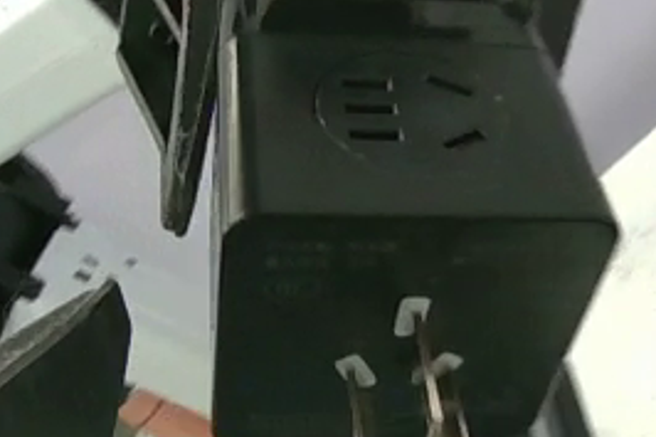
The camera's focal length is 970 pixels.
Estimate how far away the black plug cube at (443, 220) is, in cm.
13.9
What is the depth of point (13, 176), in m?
0.496
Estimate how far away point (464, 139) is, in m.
0.150
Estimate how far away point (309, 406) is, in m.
0.156
